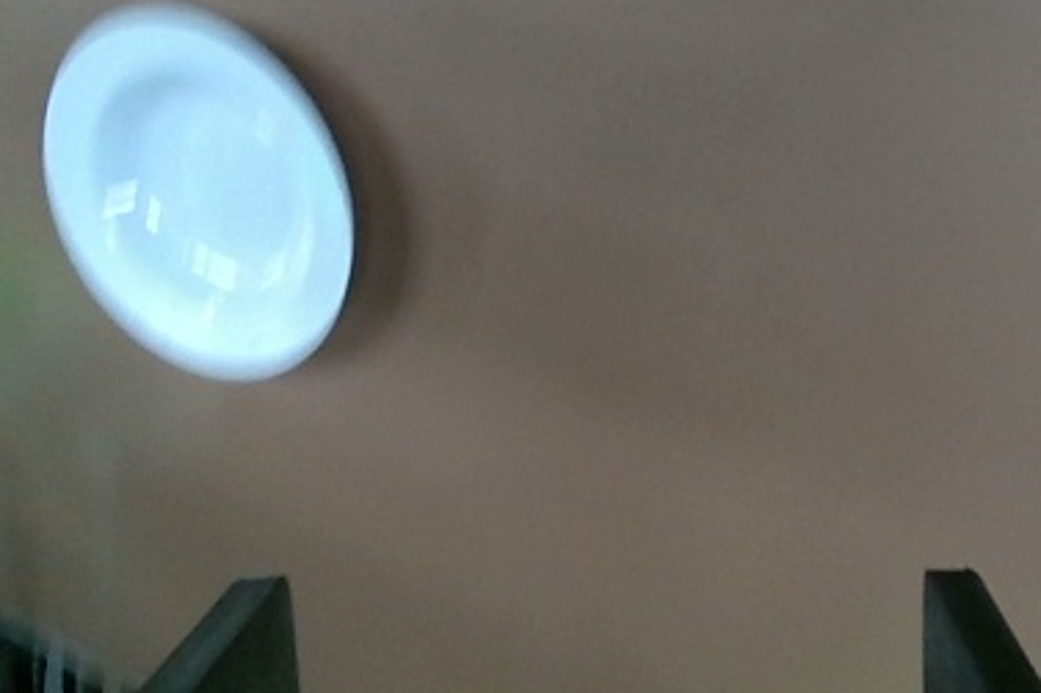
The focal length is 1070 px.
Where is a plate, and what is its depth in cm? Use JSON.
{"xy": [194, 175], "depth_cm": 65.4}
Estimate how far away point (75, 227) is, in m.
0.672
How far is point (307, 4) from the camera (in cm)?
59.8
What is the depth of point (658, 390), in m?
0.604
